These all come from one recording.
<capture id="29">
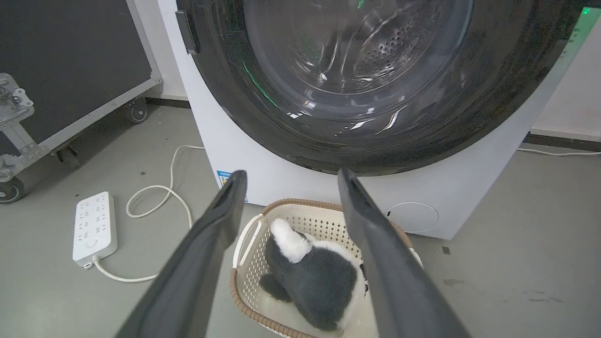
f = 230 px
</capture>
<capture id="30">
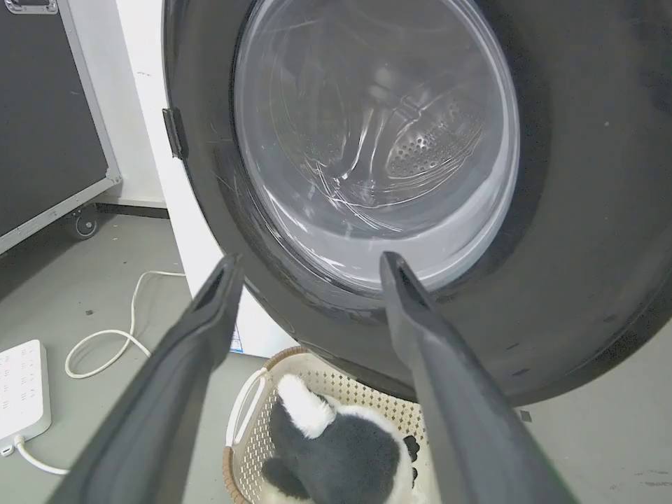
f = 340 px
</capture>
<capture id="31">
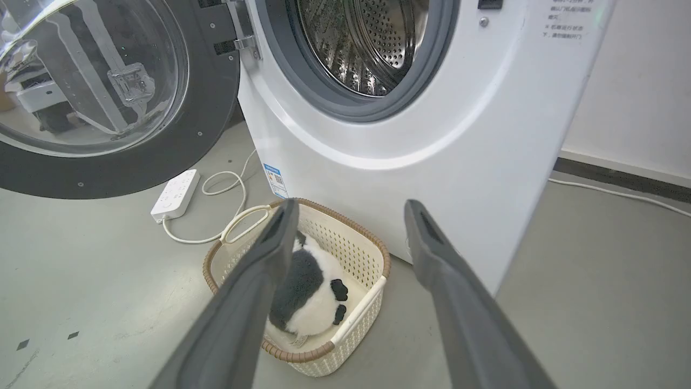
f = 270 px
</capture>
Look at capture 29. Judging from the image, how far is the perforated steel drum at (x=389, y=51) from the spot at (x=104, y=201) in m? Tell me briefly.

0.867 m

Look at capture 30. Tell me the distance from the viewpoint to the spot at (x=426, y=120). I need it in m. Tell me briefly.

0.415 m from the camera.

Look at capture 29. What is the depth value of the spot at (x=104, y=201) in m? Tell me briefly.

I'd say 0.691 m.

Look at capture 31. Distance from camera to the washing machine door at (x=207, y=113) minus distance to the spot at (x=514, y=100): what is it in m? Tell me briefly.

Just about 0.229 m.

